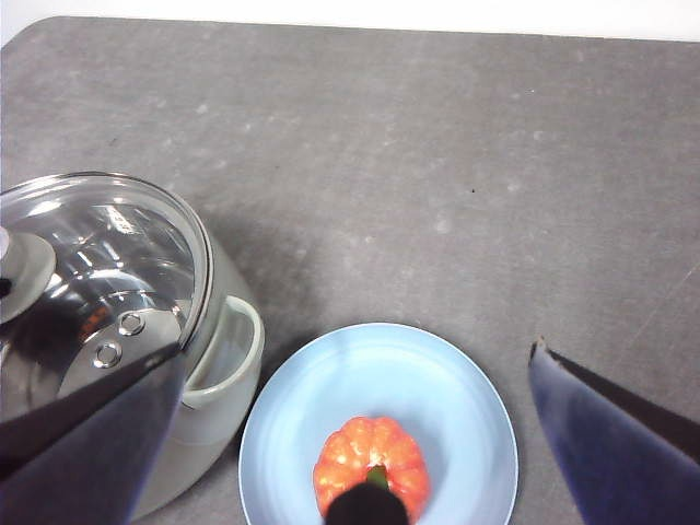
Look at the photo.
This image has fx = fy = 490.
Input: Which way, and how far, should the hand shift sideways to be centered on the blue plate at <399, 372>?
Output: 3.5 cm to the right
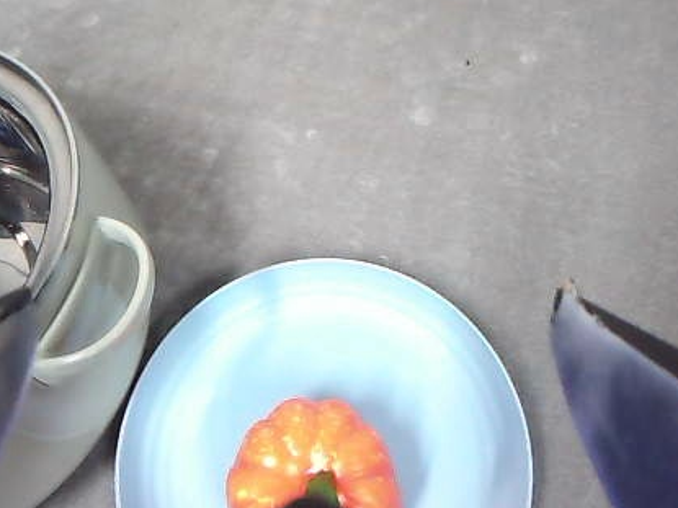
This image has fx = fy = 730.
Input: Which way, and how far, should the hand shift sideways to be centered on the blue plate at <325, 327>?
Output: 1.7 cm to the right
